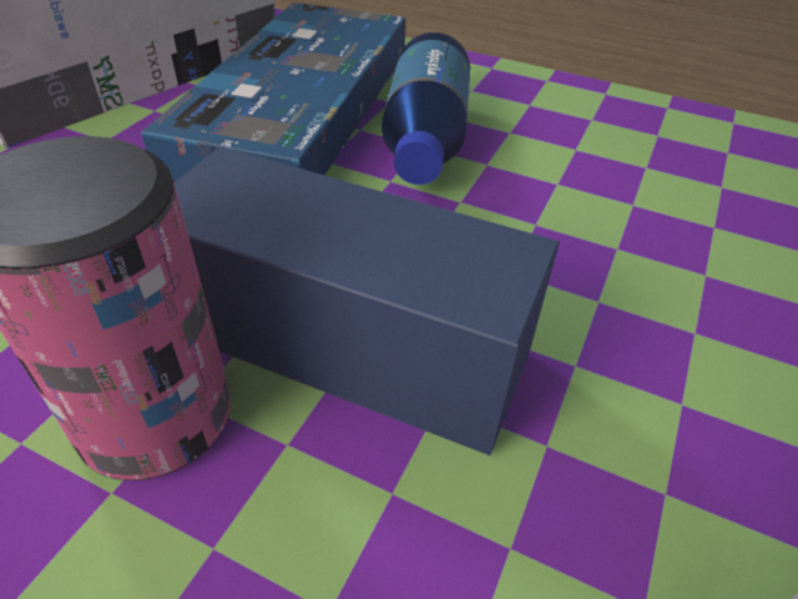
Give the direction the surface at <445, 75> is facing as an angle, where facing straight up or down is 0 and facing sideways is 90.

around 23 degrees

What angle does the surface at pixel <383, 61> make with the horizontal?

around 89 degrees

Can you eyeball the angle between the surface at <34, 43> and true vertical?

around 0 degrees

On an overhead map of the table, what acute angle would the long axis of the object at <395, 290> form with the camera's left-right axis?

around 24 degrees

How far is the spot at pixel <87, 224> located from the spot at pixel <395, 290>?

around 4.1 inches

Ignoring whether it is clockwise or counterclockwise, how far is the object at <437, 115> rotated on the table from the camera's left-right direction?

around 84 degrees

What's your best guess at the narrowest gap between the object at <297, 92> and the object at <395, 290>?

around 2.2 inches

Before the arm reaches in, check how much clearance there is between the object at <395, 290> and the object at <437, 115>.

around 3.5 inches

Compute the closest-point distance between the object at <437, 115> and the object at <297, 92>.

around 0.6 inches

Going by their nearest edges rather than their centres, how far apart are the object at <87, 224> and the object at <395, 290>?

around 0.4 inches

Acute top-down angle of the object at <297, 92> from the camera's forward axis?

around 14 degrees

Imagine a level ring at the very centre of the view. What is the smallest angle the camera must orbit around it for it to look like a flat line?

around 44 degrees

